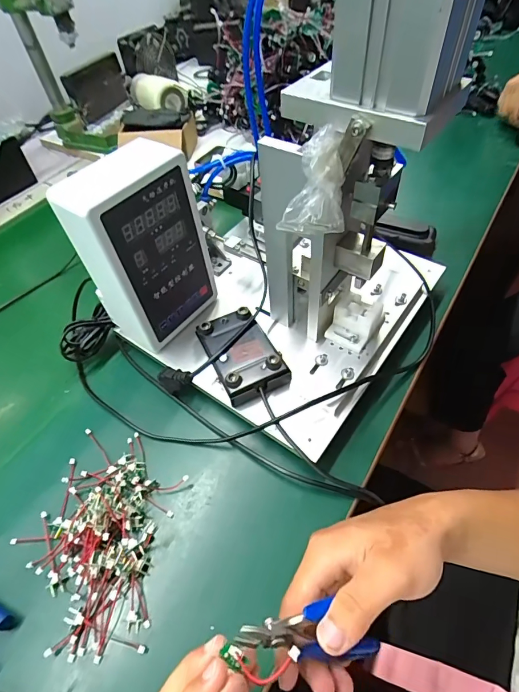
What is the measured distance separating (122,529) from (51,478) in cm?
9.8

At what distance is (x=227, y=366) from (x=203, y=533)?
0.151 m

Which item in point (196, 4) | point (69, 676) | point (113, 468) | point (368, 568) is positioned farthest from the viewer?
point (196, 4)

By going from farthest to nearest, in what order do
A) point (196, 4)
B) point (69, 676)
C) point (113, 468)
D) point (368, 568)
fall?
point (196, 4), point (113, 468), point (69, 676), point (368, 568)

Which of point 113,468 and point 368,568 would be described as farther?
point 113,468

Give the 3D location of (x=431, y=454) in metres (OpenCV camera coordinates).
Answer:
(0.478, 0.300, 1.076)

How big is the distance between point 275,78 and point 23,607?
765mm

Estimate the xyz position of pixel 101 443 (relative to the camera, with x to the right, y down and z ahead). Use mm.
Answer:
(-158, 98, 388)

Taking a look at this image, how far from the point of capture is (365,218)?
29.6 centimetres

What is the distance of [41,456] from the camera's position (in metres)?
0.386

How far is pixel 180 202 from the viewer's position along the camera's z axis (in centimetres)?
35.8

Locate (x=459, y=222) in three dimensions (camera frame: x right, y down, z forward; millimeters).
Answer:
(334, -207, 648)

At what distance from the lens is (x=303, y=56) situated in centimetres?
64.2

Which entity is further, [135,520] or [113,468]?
[113,468]

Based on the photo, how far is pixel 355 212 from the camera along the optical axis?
29.9 centimetres

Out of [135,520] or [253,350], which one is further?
[253,350]

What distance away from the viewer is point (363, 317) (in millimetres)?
392

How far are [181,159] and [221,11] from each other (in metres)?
0.934

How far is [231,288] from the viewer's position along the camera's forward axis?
1.653 feet

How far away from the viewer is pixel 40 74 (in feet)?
2.504

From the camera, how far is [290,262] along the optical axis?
0.380 meters

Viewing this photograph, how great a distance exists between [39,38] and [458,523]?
98.3cm

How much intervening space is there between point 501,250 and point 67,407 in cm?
102.8
